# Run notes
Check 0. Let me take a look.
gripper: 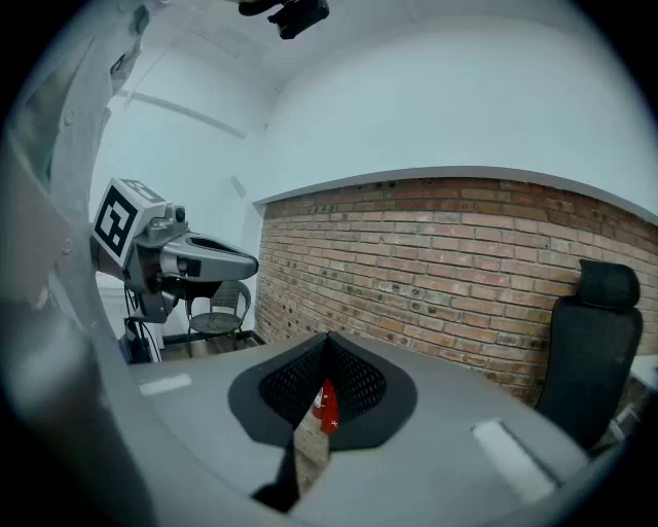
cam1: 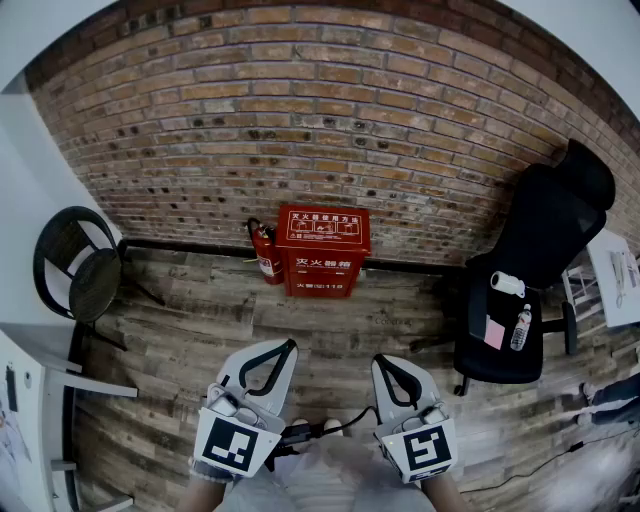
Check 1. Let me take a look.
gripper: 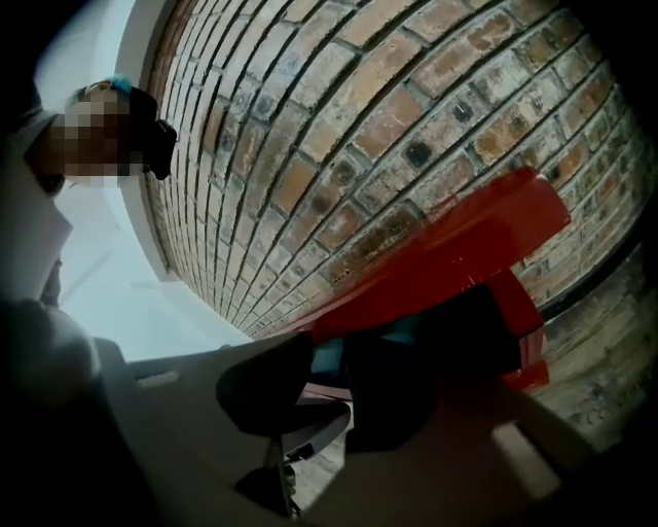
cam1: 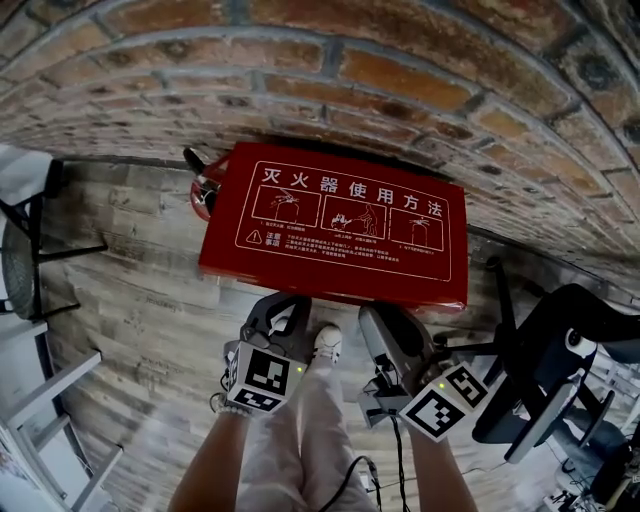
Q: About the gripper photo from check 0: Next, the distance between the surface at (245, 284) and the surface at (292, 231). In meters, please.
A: Close to 0.68 m.
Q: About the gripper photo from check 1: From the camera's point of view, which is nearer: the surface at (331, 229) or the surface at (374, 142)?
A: That would be the surface at (374, 142).
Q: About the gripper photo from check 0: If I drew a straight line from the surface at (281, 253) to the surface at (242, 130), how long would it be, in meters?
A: They're about 1.41 m apart.
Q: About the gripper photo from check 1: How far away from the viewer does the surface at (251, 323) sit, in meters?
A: Around 0.86 m.
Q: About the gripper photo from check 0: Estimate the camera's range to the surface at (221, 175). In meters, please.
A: The surface at (221, 175) sits about 1.19 m away.
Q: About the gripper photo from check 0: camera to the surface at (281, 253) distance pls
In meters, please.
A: Depth: 1.27 m.
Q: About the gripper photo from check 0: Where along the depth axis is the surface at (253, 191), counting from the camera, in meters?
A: Its depth is about 1.39 m.
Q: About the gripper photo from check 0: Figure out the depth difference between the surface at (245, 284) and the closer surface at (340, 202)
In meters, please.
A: by 0.39 m
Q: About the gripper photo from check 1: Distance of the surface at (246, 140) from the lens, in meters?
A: 0.23 m or so.
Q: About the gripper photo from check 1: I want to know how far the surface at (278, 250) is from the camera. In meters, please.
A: 0.38 m, roughly.
